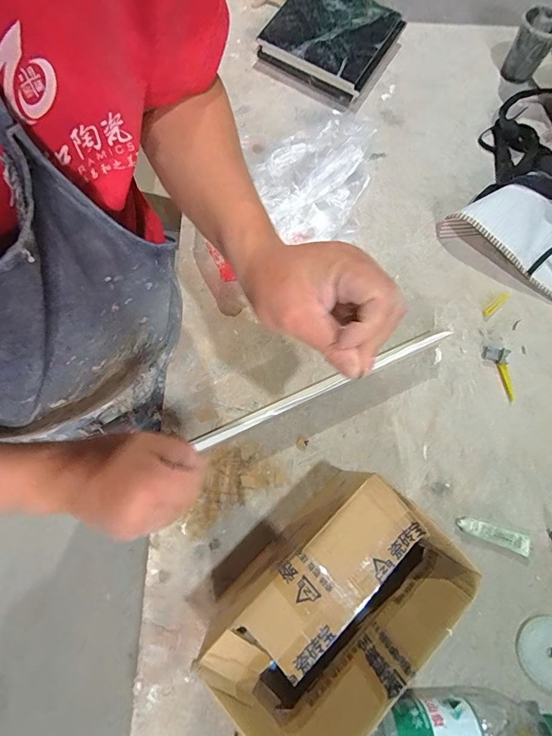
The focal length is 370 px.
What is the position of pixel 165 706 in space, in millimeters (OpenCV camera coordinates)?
(-129, 394, 428)

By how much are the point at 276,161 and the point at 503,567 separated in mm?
680

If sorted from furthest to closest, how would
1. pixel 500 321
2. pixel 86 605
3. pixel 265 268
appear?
pixel 86 605 → pixel 500 321 → pixel 265 268

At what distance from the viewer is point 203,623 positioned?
446 mm

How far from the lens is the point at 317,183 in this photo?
0.589 meters

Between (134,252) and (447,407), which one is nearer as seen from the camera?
(134,252)

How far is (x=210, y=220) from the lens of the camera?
30.8cm

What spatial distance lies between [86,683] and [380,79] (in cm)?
171.9

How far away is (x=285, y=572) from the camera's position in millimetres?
321

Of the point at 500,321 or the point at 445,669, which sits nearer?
the point at 445,669

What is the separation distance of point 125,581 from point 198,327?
1066 mm

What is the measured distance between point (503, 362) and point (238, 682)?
506 mm

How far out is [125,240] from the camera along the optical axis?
0.269 metres

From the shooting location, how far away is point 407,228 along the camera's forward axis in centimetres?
60.6

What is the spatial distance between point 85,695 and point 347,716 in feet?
3.997

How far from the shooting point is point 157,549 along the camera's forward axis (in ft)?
1.534

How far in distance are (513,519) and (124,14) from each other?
631 mm

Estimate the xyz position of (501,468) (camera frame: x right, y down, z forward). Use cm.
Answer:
(30.9, 13.7, 50.4)

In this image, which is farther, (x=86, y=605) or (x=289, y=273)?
(x=86, y=605)

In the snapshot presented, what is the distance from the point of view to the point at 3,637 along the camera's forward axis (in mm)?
1143

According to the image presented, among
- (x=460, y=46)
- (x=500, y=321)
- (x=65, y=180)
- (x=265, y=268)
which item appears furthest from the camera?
(x=460, y=46)

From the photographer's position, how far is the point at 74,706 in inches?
43.09

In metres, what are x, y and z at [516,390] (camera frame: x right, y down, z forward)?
(0.345, 0.033, 0.528)
